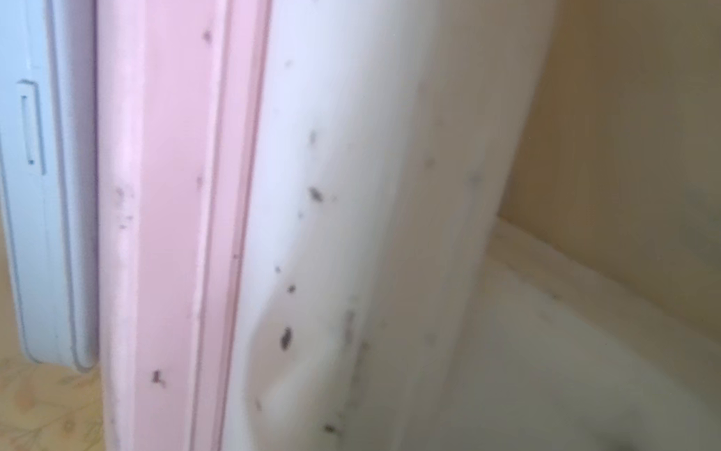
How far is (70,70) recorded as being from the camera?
0.11 m

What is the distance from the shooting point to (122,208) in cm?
9.7

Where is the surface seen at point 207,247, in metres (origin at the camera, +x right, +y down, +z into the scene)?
(-0.036, 0.005, 0.105)

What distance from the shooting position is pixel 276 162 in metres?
0.09

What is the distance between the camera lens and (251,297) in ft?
0.34

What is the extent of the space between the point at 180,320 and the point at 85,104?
0.06 m

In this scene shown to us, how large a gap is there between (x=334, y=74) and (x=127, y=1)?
43 mm

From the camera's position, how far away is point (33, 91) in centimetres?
11.5

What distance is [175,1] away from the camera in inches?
3.32

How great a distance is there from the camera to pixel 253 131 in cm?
9.9

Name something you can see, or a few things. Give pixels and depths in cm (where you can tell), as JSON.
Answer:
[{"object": "white translucent pencil case", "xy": [361, 186]}, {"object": "pink case", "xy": [173, 115], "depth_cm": 9.3}, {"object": "blue-grey case", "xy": [42, 115], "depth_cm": 11.7}]

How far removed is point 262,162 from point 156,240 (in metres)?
0.03

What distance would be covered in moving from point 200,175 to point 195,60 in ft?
0.07

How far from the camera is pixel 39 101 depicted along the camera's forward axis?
0.12m

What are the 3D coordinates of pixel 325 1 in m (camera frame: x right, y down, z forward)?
(-0.006, -0.034, 0.077)
